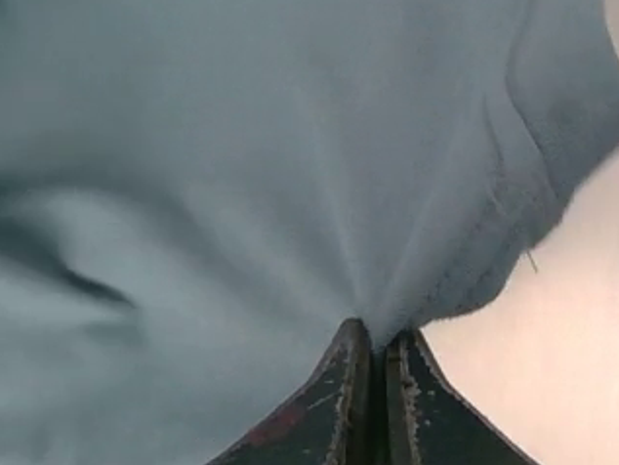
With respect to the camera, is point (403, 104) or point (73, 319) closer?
point (403, 104)

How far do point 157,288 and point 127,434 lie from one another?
73mm

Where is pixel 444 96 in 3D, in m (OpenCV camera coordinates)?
(0.050, -0.050, 0.281)

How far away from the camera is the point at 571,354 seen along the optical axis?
0.296m

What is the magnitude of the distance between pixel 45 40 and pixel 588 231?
0.248m

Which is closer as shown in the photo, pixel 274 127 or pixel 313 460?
pixel 313 460

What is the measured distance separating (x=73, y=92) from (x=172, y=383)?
13.7cm

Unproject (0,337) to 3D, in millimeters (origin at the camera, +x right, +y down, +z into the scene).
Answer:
(-141, 48, 372)

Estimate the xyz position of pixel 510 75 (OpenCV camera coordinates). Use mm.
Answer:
(73, -57, 269)

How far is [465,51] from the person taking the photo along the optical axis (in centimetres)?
27.4

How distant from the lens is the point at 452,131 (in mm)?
281

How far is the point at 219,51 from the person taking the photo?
32.3 centimetres

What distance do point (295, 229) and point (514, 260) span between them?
0.091m

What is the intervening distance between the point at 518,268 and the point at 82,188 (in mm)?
195

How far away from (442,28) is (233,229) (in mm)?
124

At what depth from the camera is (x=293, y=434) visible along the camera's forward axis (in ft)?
0.292

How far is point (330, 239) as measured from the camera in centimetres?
31.8

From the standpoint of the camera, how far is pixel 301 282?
1.077 ft

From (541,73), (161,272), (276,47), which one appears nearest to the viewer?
(541,73)

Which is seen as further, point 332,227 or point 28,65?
point 28,65

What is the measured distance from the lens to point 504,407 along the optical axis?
1.015 ft

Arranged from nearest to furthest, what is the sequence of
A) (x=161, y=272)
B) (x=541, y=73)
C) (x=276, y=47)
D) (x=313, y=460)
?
1. (x=313, y=460)
2. (x=541, y=73)
3. (x=276, y=47)
4. (x=161, y=272)

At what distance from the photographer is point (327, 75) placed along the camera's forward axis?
0.303 m
